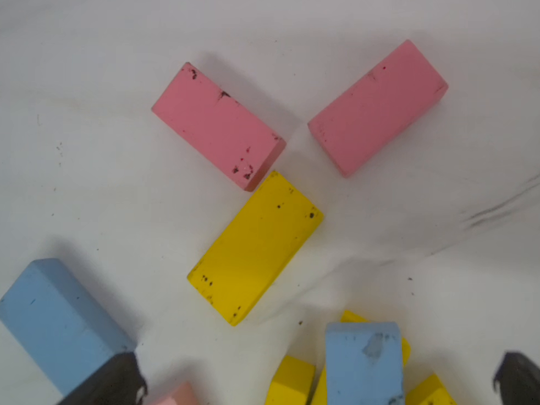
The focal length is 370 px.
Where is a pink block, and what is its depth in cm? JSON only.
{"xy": [211, 121], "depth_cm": 17.6}
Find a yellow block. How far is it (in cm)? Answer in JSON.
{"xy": [277, 219], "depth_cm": 16.6}
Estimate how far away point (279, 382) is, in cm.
14.1
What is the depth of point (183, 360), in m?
0.17
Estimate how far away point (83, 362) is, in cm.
16.4
